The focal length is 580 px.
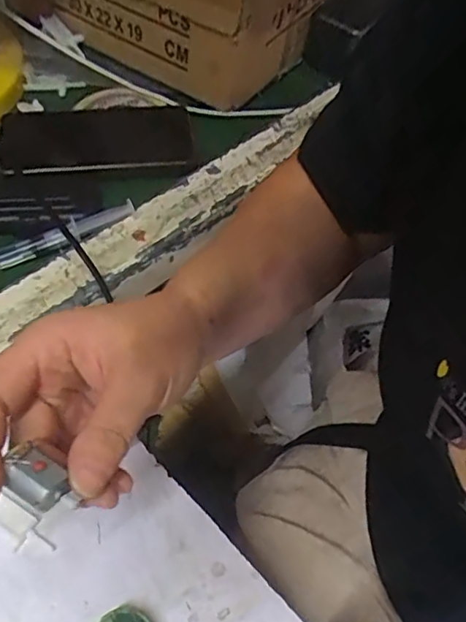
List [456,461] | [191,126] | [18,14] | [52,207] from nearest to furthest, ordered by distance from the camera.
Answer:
1. [456,461]
2. [52,207]
3. [191,126]
4. [18,14]

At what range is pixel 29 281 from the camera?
0.430 metres

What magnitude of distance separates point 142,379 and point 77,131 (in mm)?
370

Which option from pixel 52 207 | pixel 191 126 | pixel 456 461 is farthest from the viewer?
pixel 191 126

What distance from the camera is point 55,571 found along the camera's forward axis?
31.5 centimetres

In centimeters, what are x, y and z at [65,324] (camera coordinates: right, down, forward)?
(-7.5, 0.7, 25.1)

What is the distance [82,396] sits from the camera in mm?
269

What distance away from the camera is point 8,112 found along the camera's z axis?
22.03 inches

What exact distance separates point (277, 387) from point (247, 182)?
185 millimetres

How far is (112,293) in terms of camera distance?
1.482 ft

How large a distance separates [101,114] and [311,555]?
0.431m

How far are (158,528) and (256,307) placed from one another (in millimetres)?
147

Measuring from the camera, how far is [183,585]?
31.9 cm

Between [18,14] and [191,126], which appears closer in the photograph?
[191,126]

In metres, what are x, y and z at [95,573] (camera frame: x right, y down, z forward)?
(-0.082, 0.157, 0.317)

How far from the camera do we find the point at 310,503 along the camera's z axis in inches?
16.81

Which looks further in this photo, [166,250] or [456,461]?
[166,250]

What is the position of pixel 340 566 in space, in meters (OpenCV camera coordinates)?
(0.073, 0.178, 0.388)

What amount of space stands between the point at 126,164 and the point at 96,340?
0.306m

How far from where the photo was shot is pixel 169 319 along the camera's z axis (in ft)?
0.887

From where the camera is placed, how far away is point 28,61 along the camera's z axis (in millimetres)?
597

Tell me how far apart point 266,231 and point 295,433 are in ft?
0.871

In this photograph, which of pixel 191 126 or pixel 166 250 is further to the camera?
pixel 191 126
